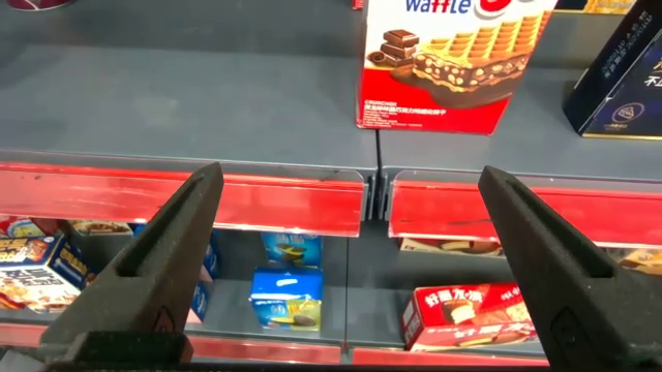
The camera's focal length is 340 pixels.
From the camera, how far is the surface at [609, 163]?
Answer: 22.5 centimetres.
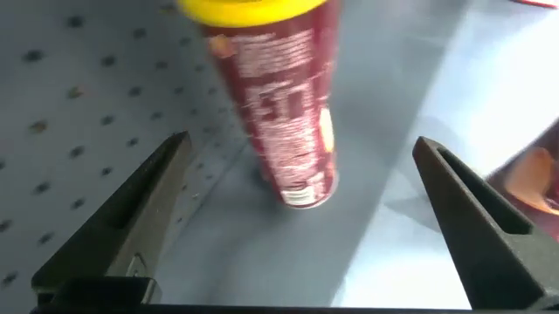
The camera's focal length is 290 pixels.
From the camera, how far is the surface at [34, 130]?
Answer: 14.3 centimetres.
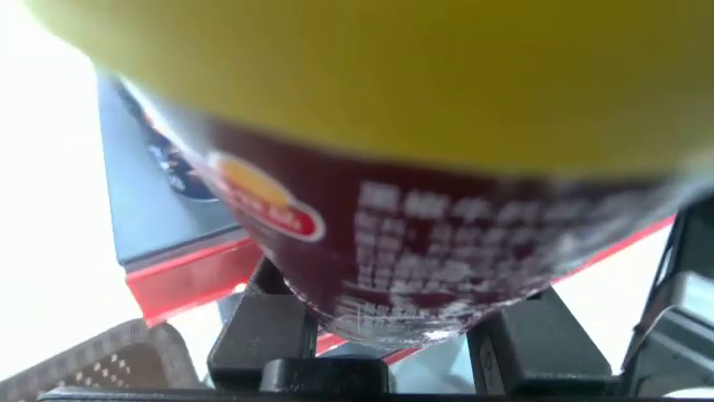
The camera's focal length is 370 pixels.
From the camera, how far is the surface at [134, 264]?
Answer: 23.2 centimetres.
